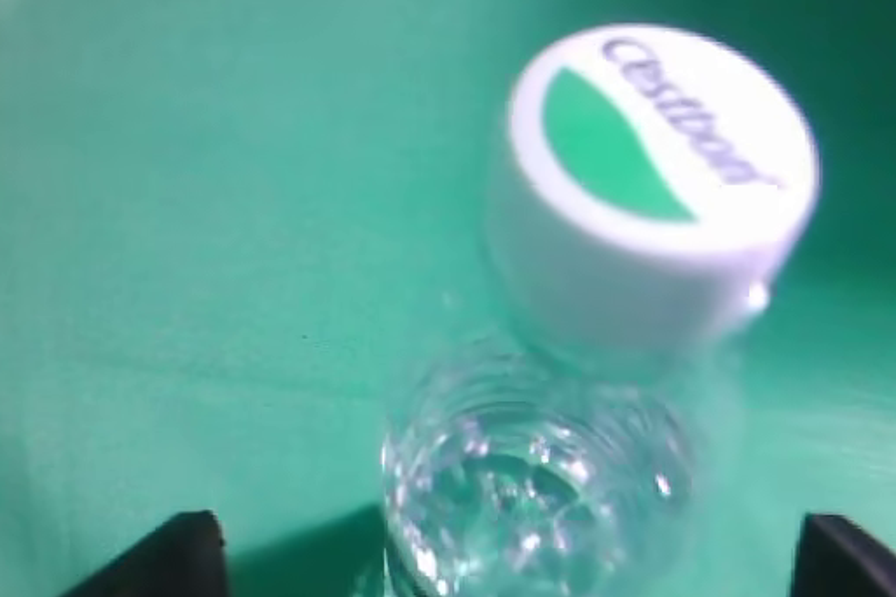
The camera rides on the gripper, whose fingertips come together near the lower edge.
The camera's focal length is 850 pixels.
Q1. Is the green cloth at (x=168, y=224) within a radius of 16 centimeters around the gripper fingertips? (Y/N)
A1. N

